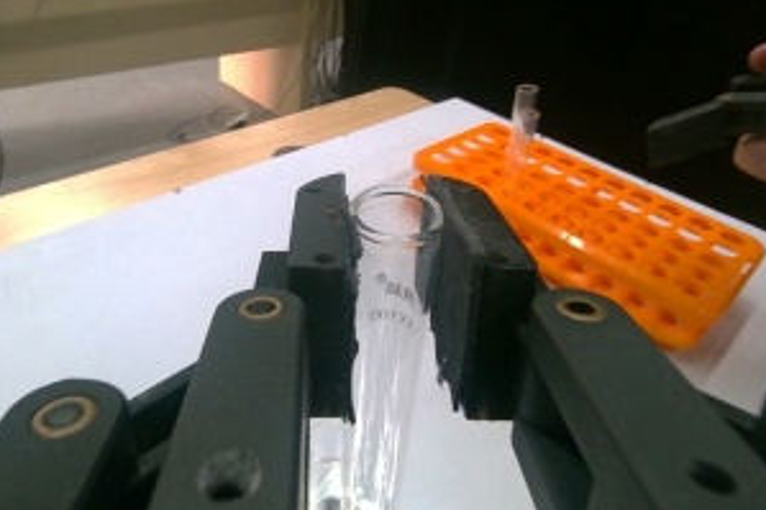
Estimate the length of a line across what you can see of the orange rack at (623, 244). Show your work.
True size ≈ 24.0 cm
Edge pixels: (424, 149), (729, 302)
Size in the image = √((729 - 424)² + (302 - 149)²) = 341 px
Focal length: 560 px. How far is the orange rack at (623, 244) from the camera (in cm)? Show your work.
Distance = focal length · true size / size in the image = 560 · 24.0 / 341 = 39.4 cm
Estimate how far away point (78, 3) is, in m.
1.432
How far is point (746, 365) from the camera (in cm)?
36.4
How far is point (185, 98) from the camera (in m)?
2.251
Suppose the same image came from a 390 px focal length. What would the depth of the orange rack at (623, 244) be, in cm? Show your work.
Distance = focal length · true size / size in the image = 390 · 24.0 / 341 = 27.4 cm
